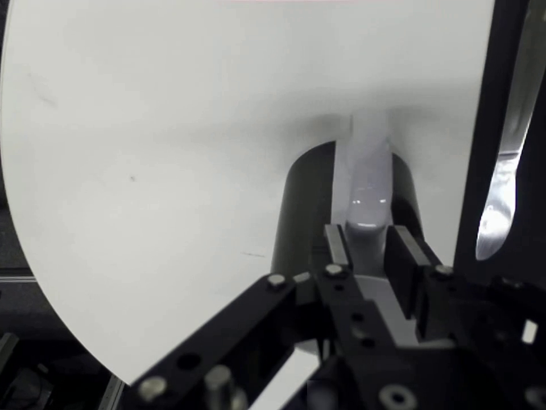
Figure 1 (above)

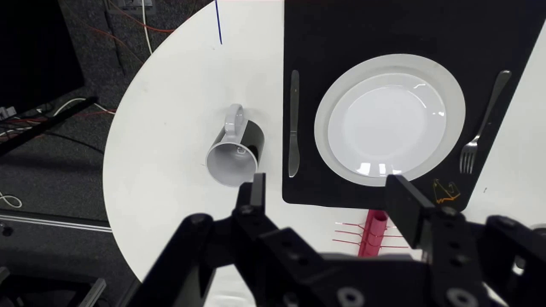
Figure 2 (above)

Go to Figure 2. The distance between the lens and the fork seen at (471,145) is 21.6 inches.
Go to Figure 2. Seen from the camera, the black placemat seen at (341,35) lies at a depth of 18.7 inches.
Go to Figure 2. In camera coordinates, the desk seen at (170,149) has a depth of 24.3 inches.
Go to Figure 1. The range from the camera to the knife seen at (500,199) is 10.5 inches.
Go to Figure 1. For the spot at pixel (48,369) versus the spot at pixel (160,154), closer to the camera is the spot at pixel (160,154).
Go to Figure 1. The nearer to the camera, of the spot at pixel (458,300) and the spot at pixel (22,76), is the spot at pixel (458,300).
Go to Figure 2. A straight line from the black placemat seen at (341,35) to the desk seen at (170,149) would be 14.9 inches long.
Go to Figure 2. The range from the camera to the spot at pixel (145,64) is 21.2 inches.
